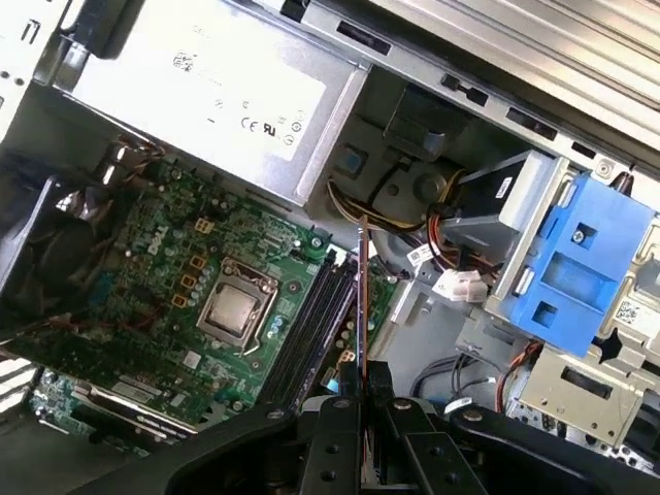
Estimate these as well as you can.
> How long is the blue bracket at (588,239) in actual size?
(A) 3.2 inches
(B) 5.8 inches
(A)
